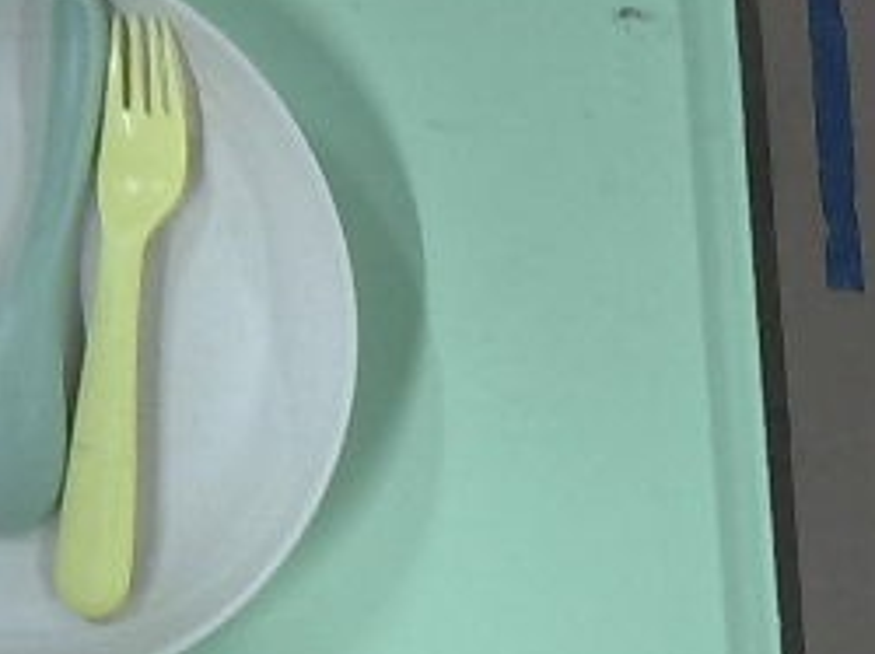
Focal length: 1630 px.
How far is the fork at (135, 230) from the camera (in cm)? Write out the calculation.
Physical size ≈ 16.1 cm
Endpoints: (95, 617), (158, 19)
Size in pixels = √((158 - 95)² + (617 - 19)²) = 601 px
Distance = focal length × physical size / size in pixels = 1630 × 16.1 / 601 = 43.7 cm
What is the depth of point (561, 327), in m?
0.448
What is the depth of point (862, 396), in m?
0.450
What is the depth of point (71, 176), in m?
0.436
